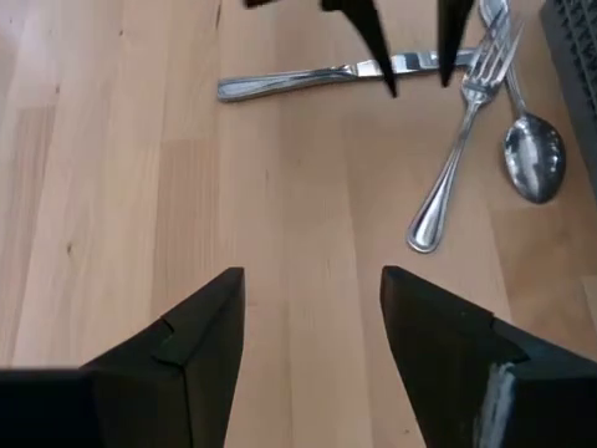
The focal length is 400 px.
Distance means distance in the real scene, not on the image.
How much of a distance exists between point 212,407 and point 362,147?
10.01 inches

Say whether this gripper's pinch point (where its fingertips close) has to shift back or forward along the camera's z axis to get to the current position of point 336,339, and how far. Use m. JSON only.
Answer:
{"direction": "forward", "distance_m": 0.151}

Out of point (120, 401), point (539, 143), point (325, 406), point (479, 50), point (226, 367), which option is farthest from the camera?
point (479, 50)

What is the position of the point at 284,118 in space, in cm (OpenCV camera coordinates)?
(-1.2, -8.2, 31.4)

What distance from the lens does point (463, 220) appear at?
0.925 feet

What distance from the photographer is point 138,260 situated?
283 millimetres

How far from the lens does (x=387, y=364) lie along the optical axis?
10.04 inches

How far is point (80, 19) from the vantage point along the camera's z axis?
0.357m

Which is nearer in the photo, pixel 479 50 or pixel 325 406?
pixel 325 406

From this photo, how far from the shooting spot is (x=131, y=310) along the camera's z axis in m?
0.271

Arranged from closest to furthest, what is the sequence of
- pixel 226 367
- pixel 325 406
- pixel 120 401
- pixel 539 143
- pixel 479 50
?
pixel 120 401 < pixel 226 367 < pixel 325 406 < pixel 539 143 < pixel 479 50

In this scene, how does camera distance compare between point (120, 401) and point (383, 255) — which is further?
point (383, 255)

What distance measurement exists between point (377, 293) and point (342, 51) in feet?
0.648

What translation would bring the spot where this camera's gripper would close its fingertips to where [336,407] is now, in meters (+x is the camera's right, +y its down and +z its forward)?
(0.018, 0.094, 0.138)

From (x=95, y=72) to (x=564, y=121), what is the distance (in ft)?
1.233

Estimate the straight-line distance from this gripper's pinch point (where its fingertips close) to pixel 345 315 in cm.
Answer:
16.3

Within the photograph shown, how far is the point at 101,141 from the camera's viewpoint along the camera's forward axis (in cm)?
31.5

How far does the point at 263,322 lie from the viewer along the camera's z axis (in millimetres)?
266

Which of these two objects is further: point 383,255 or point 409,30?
point 409,30

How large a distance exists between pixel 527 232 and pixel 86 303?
307 millimetres

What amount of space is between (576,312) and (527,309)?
0.094 feet

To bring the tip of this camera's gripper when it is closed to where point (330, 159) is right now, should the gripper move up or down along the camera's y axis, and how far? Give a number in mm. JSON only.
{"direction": "up", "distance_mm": 65}

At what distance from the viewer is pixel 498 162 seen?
29.5 centimetres

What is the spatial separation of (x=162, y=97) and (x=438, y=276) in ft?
0.830

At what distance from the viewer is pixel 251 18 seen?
347 millimetres

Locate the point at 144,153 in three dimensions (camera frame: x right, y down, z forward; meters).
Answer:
(-0.121, -0.055, 0.310)

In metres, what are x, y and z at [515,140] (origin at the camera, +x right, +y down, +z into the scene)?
(0.153, -0.059, 0.292)
